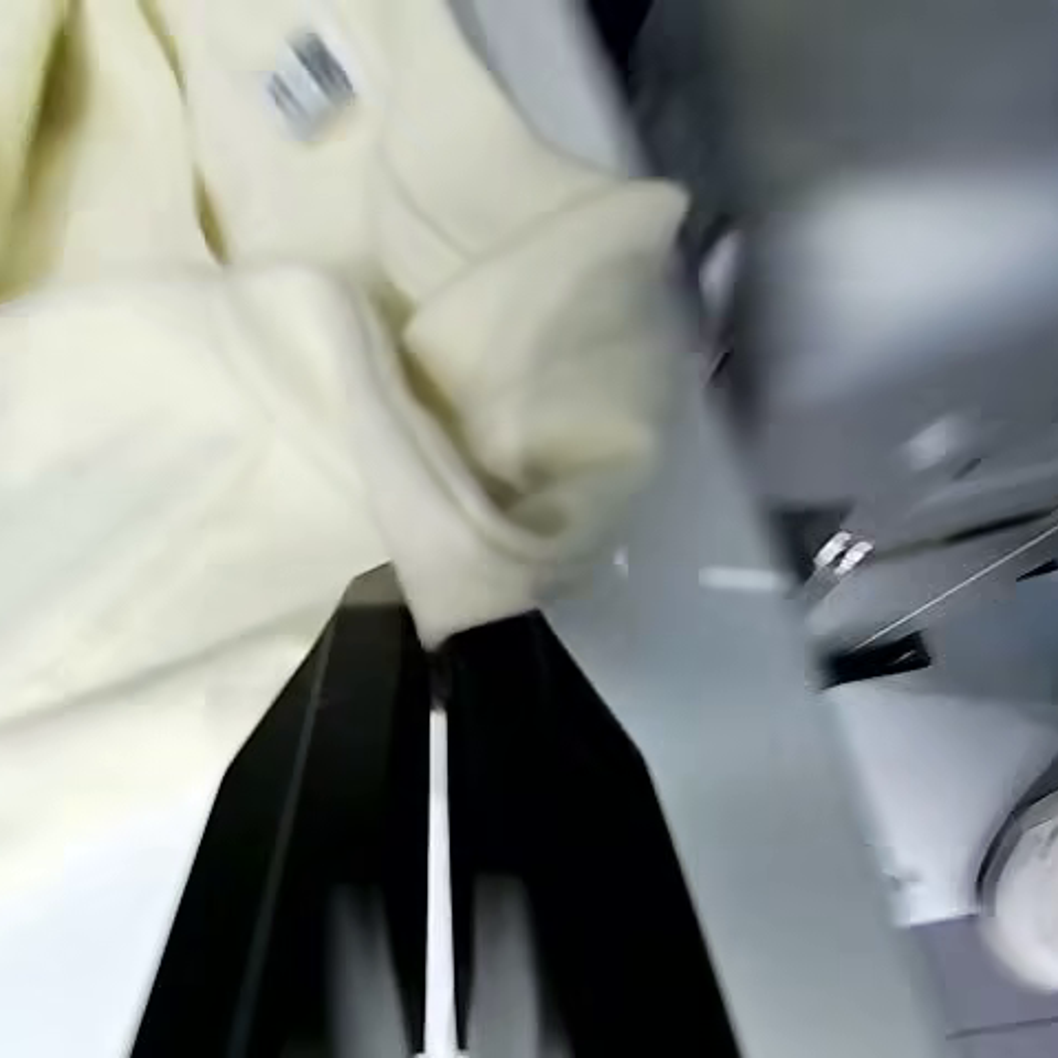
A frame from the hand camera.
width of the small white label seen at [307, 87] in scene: 1.5 centimetres
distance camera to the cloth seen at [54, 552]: 13.9 centimetres
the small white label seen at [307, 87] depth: 13.2 centimetres
